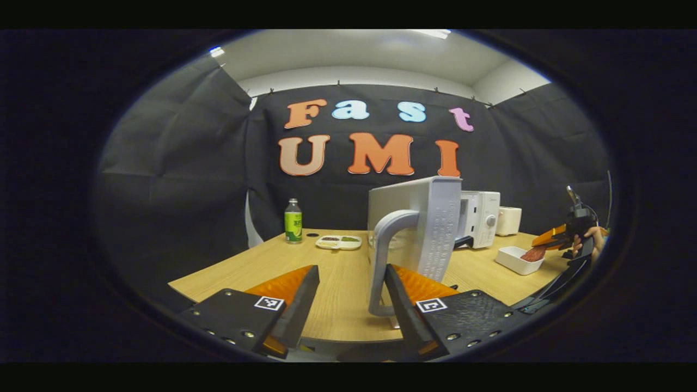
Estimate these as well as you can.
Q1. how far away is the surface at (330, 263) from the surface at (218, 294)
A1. approximately 40.5 centimeters

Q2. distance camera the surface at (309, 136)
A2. approximately 96.5 centimeters

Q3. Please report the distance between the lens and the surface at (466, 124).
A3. approximately 82.3 centimeters

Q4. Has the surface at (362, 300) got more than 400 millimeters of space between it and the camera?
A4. no

